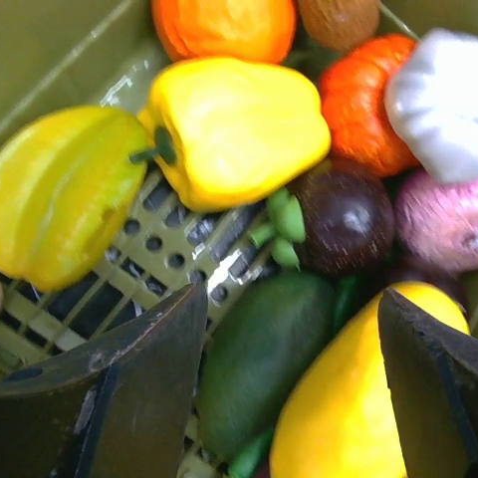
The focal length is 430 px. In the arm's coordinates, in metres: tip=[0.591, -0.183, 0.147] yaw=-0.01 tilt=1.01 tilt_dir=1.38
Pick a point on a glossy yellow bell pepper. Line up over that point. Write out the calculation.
Glossy yellow bell pepper: pixel (234, 123)
Going straight down, the gripper lands at: (254, 295)
Error right in the image ≈ -0.016 m
Error up in the image ≈ 0.078 m
Image right, in the arm's axes = (cos(yaw), sin(yaw)) = (cos(-0.01), sin(-0.01)) = (1.000, -0.010)
Image up, in the arm's axes = (-sin(yaw), cos(yaw)) = (0.010, 1.000)
Move = error right × image right + error up × image up = -0.016 × (1.000, -0.010) + 0.078 × (0.010, 1.000) = (-0.015, 0.078) m
Target = tip + move = (0.591, -0.183) + (-0.015, 0.078) = (0.576, -0.105) m
Distance to move = √((-0.015)² + 0.078²) = 0.079 m
Lined up before the move (within 0.02 m)? 0.079 ≥ 0.02, so no
